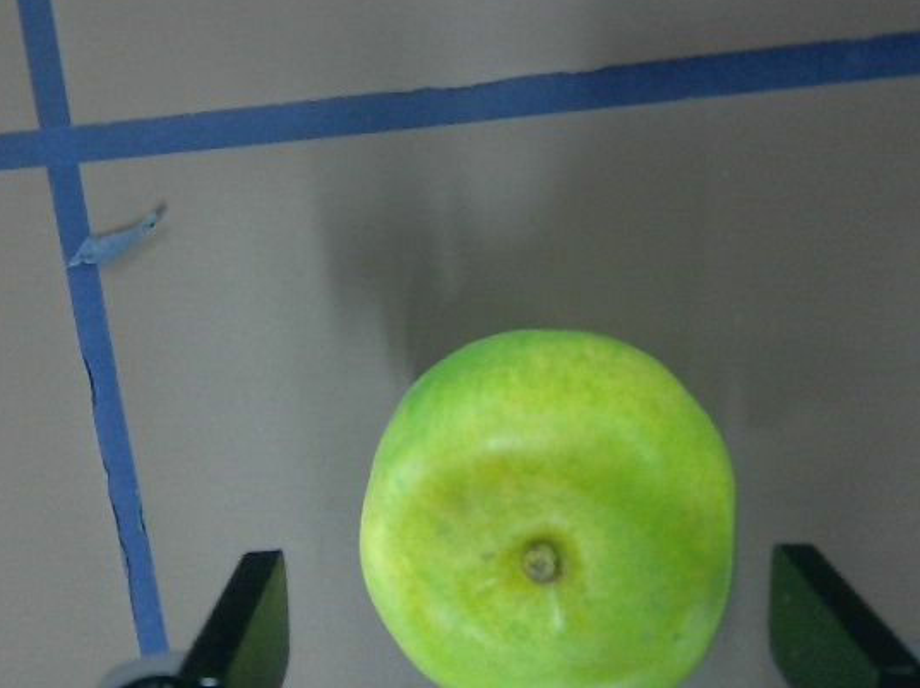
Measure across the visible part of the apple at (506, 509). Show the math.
Actual size ≈ 7.4 cm
Edges: (364, 509), (734, 509)
Size in pixels = 734 - 364 = 370 px
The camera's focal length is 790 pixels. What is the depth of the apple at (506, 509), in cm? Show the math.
Distance = focal length * actual size / size in pixels = 790 * 7.4 / 370 = 15.8 cm
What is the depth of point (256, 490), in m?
0.230
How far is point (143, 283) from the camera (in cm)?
22.1
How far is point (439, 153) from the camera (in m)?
0.203
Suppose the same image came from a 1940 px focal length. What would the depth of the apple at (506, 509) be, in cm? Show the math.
Distance = focal length * actual size / size in pixels = 1940 * 7.4 / 370 = 38.8 cm
